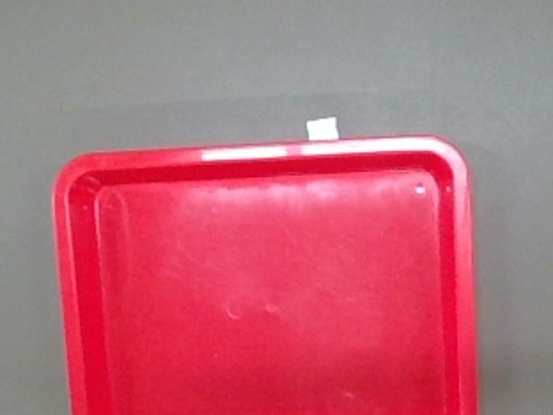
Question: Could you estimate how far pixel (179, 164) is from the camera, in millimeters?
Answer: Pixel (179, 164) sits about 562 mm away.

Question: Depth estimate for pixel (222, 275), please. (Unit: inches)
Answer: Maybe 22.9 in.

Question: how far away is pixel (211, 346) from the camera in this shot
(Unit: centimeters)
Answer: Roughly 58.1 cm.

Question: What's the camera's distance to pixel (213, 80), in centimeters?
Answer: Somewhere near 58.8 cm.

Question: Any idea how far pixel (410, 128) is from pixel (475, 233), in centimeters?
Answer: About 10.1 cm apart.

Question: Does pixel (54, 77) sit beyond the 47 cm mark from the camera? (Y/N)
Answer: Y

